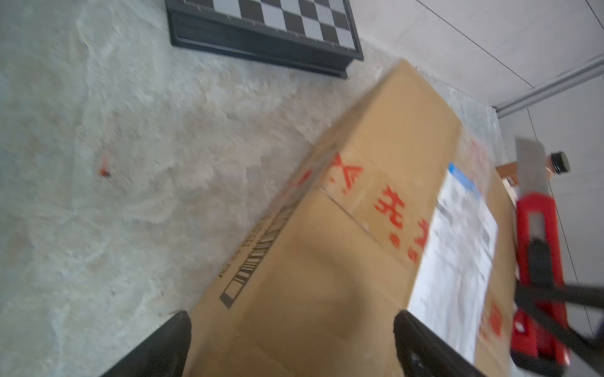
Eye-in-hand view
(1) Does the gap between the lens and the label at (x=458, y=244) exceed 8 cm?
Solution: Yes.
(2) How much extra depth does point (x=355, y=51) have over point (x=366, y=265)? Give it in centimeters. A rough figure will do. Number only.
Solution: 19
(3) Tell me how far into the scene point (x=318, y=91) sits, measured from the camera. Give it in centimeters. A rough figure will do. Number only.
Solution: 31
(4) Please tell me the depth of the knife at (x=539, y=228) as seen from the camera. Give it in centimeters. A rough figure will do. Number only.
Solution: 19
